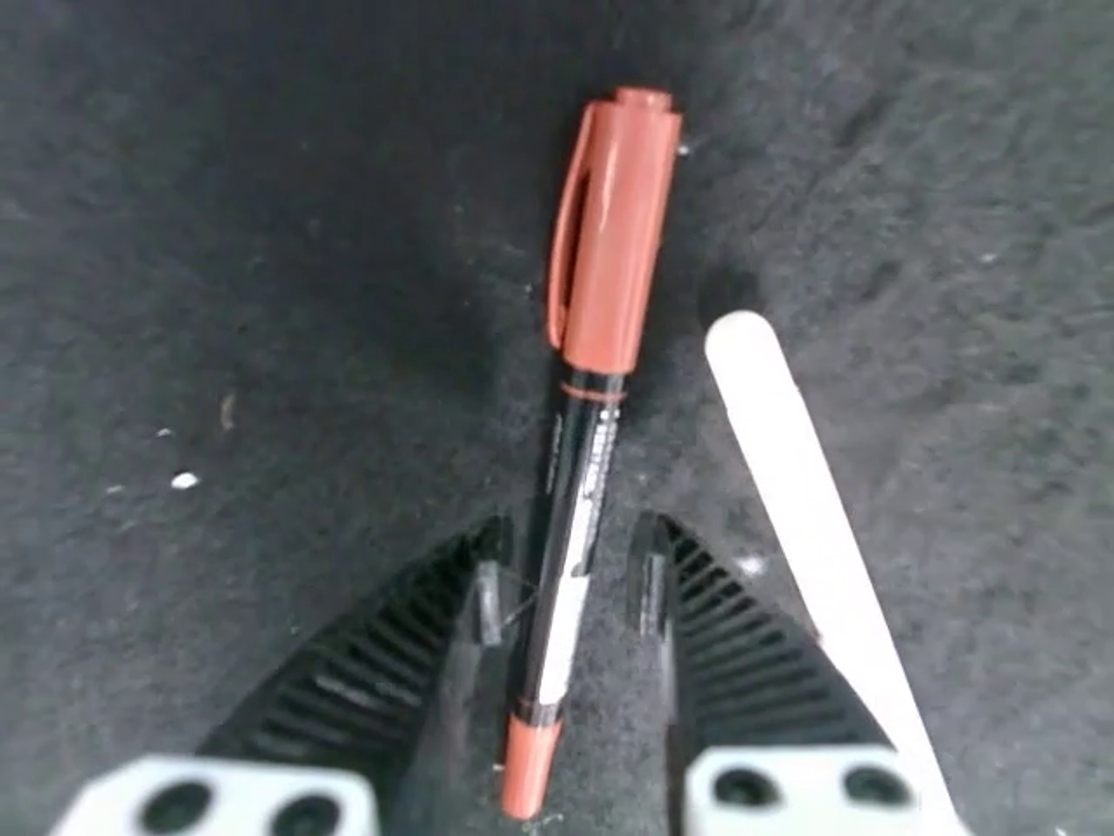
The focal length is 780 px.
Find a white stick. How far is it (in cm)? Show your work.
Position in the image: (768, 413)
Endpoints: (800, 589), (863, 564)
Size in pixels = √((863 - 800)² + (589 - 564)²) = 68 px
Real size ≈ 1.3 cm
Distance from the camera = focal length · real size / size in pixels = 780 · 1.3 / 68 = 14.9 cm
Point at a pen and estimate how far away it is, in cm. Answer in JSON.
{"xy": [617, 183], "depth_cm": 11.9}
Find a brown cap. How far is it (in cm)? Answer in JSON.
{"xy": [531, 744], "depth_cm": 16.0}
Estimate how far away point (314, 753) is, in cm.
8.3
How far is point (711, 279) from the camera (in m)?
0.134
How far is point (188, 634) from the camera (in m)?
0.158
